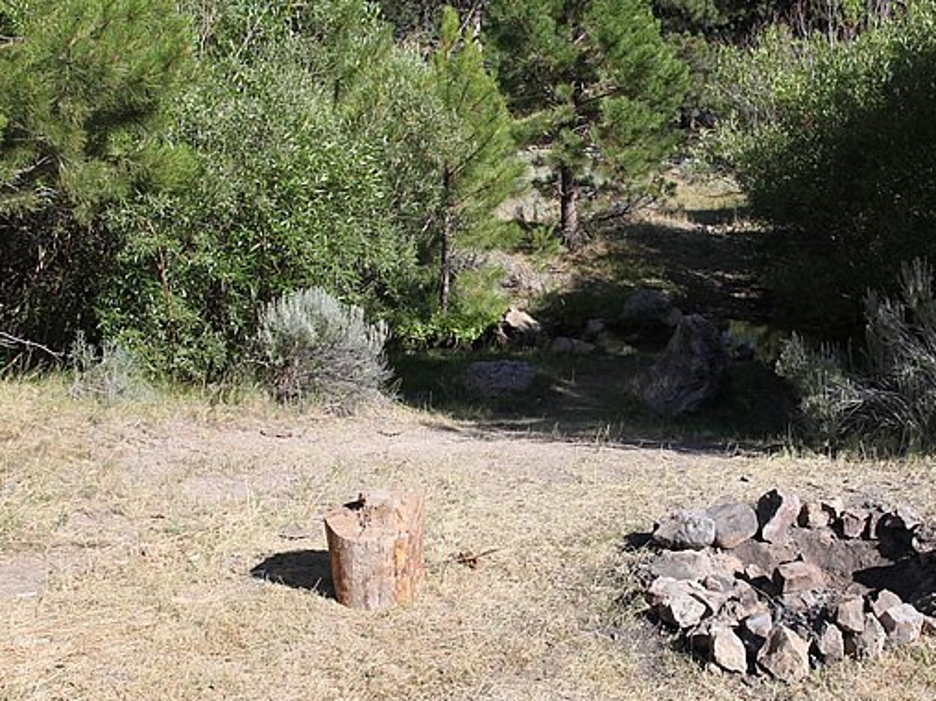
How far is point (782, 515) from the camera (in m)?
5.21
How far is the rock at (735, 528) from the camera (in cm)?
513.3
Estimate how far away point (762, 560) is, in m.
5.08
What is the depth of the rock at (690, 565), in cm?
481.6
